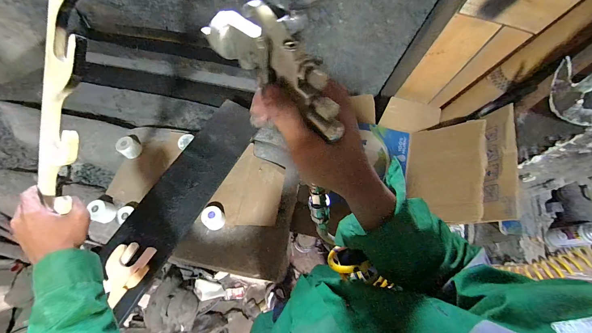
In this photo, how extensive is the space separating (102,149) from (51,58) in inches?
27.83

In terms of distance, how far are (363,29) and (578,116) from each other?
0.79 m

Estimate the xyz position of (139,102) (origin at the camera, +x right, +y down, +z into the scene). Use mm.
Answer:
(-675, -277, 1150)

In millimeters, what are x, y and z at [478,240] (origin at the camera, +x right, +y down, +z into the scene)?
(806, 327, 1179)

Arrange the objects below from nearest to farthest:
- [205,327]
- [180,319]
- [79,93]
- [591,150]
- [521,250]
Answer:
[591,150]
[180,319]
[521,250]
[79,93]
[205,327]

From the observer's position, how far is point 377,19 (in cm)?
107.4

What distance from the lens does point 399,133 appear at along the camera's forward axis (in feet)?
3.49

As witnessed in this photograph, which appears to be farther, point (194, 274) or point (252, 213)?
point (194, 274)

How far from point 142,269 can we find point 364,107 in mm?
922

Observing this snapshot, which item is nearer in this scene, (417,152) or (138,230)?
(138,230)

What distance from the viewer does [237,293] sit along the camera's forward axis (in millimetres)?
1361

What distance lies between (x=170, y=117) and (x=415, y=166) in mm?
1038

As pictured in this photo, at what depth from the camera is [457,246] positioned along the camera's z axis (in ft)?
0.99

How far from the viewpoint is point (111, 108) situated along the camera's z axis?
3.703ft

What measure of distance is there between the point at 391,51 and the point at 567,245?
95.7cm

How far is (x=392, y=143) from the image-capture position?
3.482 feet

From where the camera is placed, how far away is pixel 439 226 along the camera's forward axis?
30.4cm

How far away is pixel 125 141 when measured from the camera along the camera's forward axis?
0.94 meters

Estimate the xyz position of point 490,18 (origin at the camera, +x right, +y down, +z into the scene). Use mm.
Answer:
(595, -454, 816)

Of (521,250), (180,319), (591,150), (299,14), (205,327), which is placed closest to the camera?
(299,14)

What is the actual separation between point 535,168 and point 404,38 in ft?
2.27

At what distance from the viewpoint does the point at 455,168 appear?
2.953 ft

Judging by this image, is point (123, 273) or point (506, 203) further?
point (506, 203)
